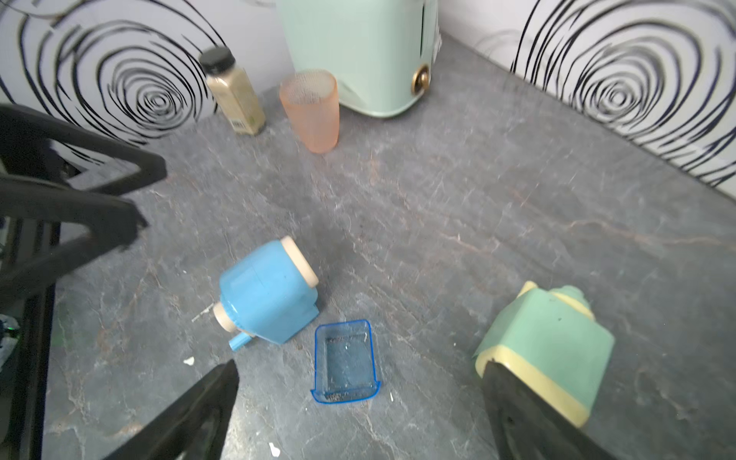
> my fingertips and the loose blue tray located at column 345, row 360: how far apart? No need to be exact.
0.16 meters
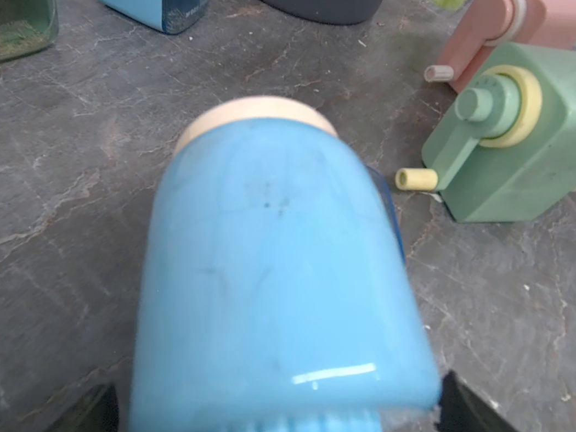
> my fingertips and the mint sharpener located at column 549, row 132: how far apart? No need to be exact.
0.15 meters
